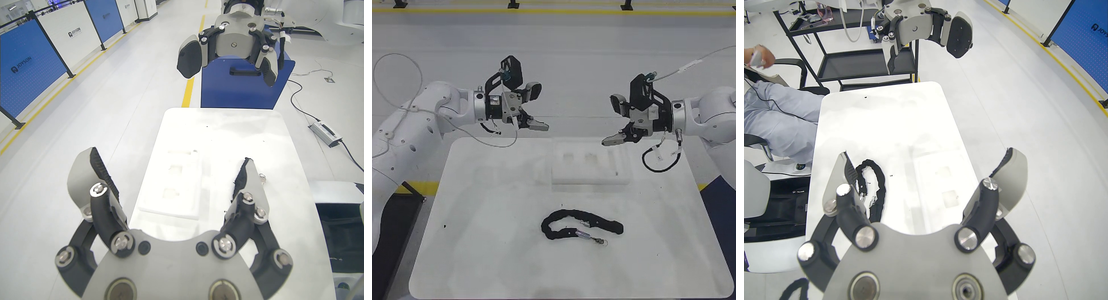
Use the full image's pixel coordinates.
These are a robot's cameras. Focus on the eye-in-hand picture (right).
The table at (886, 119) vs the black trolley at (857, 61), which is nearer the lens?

the table

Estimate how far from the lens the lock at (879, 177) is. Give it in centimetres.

The depth is 47.4 centimetres.

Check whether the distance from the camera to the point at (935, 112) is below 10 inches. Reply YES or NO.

NO

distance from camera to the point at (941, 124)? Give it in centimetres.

I'd say 60.1 centimetres.

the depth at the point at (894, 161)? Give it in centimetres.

Maybe 52.0 centimetres.

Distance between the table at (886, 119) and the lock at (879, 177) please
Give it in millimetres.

Just about 263 millimetres.

